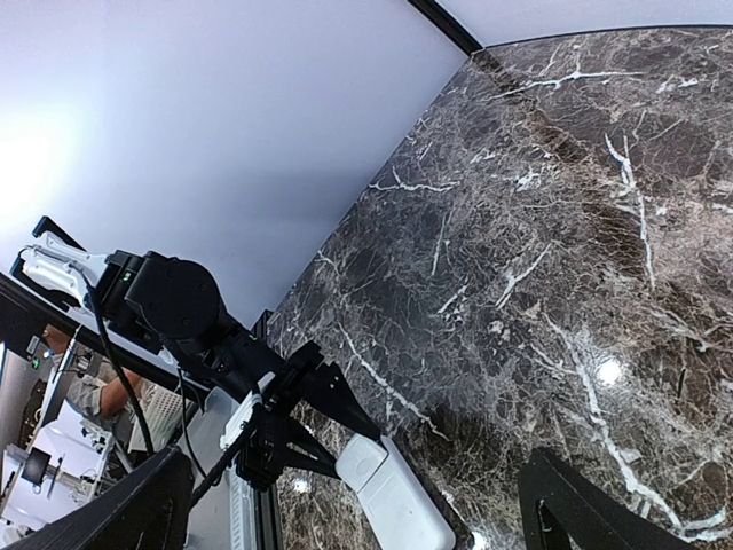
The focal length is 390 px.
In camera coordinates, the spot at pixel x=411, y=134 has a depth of 690 mm.
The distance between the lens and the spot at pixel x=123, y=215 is 692 mm.
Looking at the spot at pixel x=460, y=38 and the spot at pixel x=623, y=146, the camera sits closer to the spot at pixel x=623, y=146.
